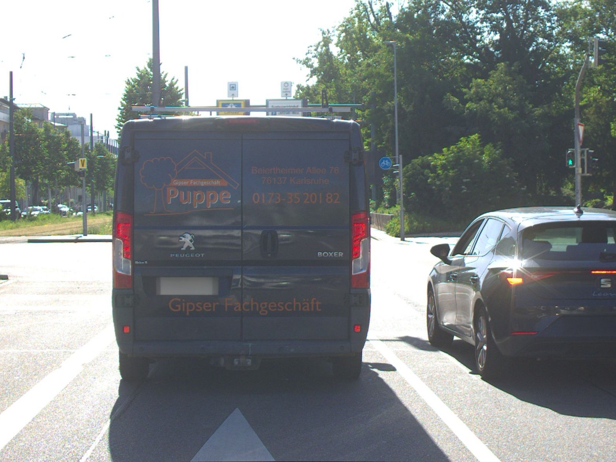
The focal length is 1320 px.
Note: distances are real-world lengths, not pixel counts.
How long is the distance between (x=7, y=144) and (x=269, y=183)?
71.6 metres

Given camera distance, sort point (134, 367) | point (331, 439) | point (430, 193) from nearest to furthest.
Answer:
point (331, 439), point (134, 367), point (430, 193)

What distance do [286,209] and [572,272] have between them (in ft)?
7.61

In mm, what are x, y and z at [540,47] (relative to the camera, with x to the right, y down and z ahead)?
(12338, -9644, 70160)

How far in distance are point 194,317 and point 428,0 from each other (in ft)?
226

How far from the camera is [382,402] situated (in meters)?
9.99

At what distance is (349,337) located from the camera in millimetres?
10208

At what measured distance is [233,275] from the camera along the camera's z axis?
401 inches

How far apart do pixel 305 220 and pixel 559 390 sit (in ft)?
8.07

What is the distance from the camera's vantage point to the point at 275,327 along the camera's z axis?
1025 cm

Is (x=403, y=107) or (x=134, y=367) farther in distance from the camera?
(x=403, y=107)

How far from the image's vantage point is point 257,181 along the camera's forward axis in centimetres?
1007

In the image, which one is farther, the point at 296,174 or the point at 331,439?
the point at 296,174

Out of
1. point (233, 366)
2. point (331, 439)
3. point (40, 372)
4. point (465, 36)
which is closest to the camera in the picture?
point (331, 439)

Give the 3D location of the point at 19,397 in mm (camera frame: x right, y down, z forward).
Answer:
(-2229, 1280, 10173)

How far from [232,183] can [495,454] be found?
10.8ft

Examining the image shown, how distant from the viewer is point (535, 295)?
10.5 meters

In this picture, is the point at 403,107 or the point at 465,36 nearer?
the point at 403,107

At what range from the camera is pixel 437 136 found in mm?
64042

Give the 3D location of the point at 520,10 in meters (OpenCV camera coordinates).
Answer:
(11.96, -12.32, 74.45)

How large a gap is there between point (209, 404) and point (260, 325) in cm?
75

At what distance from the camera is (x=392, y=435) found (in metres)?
8.62

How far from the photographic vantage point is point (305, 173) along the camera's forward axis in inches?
403
